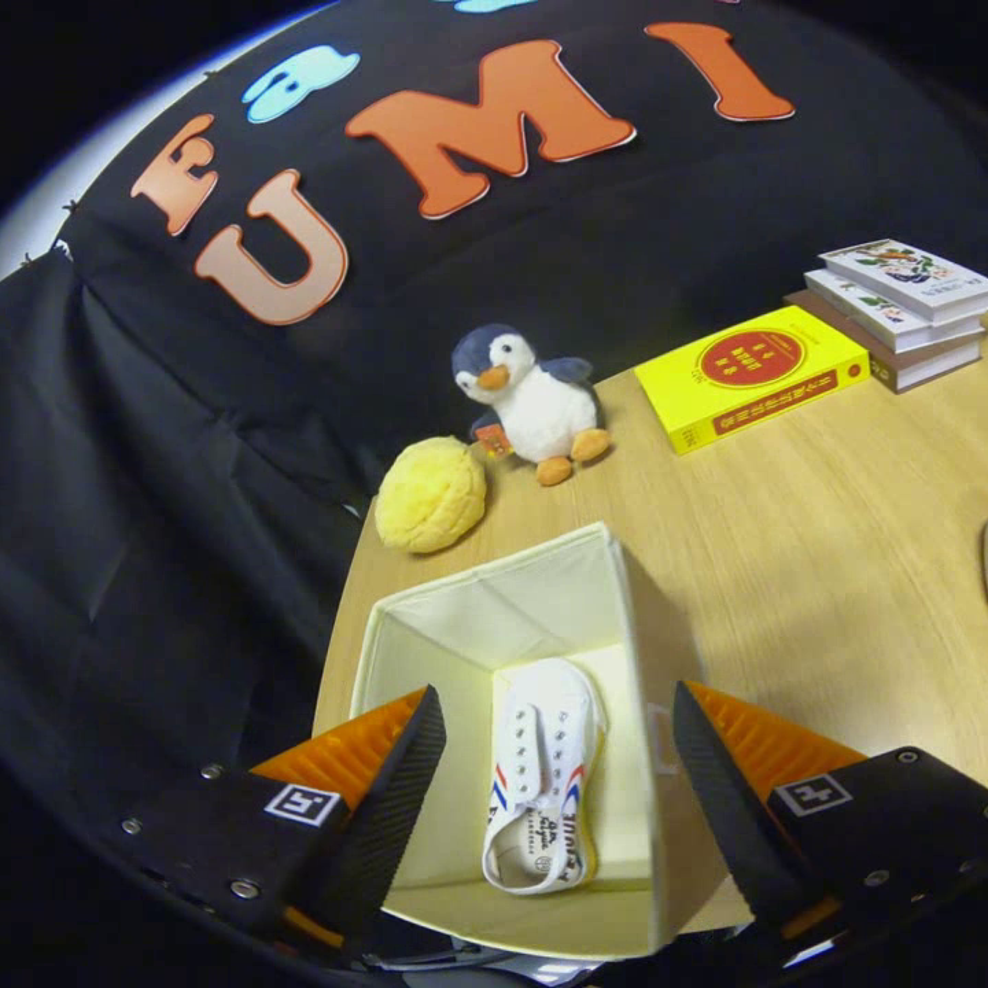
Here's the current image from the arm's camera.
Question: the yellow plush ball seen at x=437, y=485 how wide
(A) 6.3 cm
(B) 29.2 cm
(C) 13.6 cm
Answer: C

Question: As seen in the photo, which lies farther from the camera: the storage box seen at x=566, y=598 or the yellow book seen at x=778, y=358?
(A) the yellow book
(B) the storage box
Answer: A

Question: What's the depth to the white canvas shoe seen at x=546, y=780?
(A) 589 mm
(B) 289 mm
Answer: B

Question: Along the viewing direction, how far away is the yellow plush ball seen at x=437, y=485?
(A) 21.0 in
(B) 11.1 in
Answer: A

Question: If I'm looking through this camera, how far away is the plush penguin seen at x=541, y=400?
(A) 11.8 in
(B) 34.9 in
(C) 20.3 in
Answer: C

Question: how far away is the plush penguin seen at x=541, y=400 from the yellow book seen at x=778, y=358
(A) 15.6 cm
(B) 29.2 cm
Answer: B

